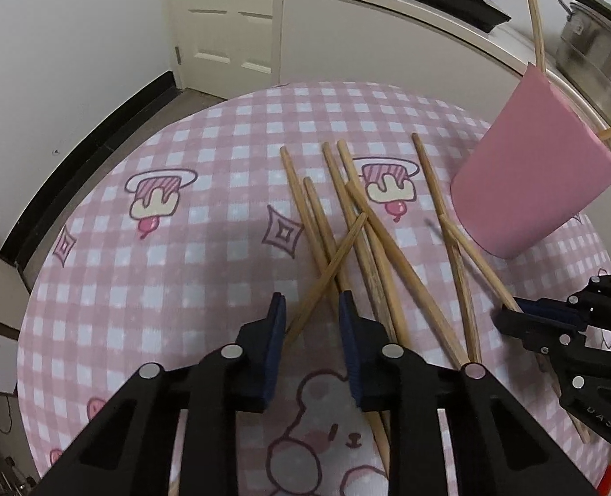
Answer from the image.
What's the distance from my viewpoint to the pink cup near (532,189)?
approx. 4.1 in
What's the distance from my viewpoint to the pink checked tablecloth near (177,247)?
approx. 5.6 in
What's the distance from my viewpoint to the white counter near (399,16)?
approx. 9.9 in
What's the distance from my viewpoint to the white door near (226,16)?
approx. 31.4 in
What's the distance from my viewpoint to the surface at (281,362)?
approx. 4.8 in
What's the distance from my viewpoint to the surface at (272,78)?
approx. 17.7 in
